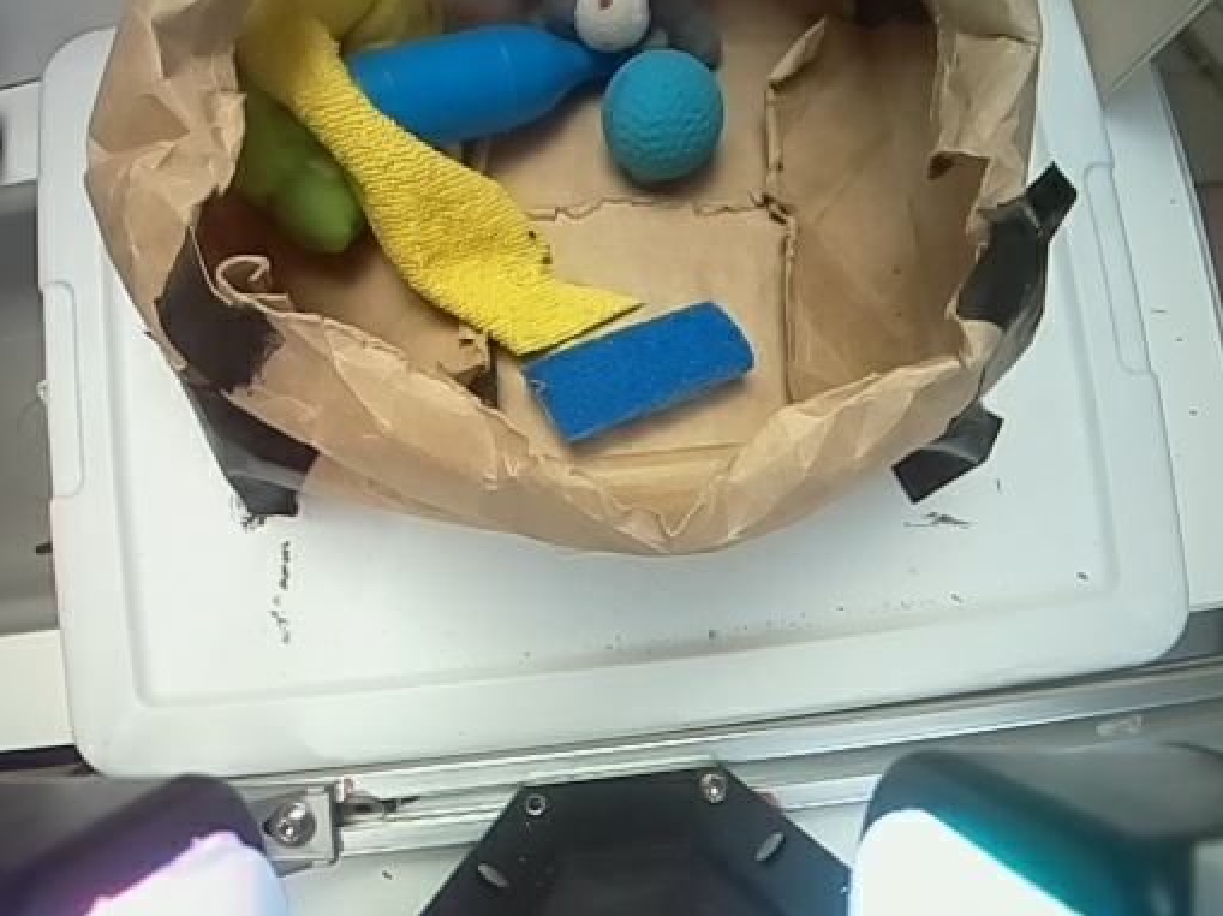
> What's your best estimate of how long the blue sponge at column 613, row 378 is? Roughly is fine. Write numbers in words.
seven centimetres
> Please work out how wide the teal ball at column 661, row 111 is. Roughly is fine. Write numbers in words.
four centimetres
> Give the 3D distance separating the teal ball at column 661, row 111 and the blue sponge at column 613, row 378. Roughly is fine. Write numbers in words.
nine centimetres
